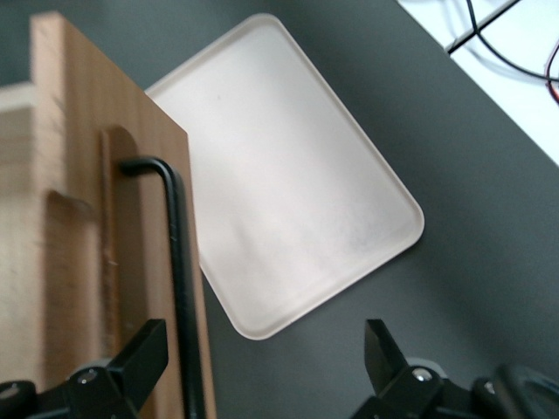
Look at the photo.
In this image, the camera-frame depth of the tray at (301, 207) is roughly 440mm.
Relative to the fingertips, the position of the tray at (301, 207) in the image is higher.
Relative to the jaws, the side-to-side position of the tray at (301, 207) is 32mm right.
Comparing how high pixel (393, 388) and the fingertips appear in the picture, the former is lower.
